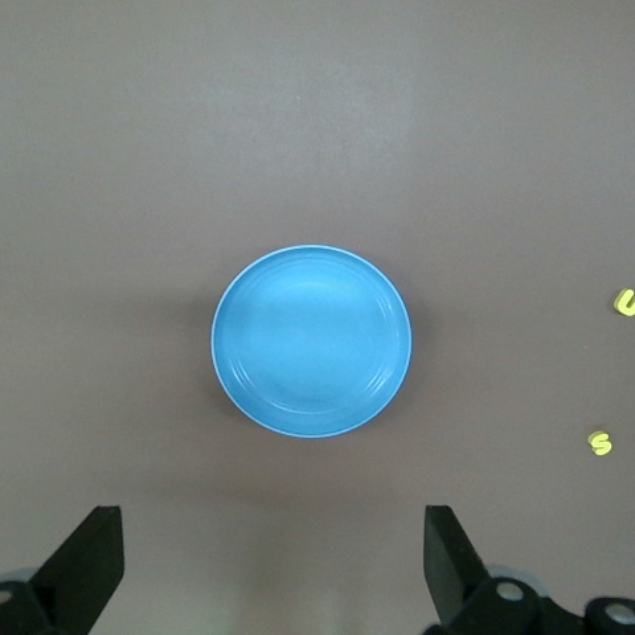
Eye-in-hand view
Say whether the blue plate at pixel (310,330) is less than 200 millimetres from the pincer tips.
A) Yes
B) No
B

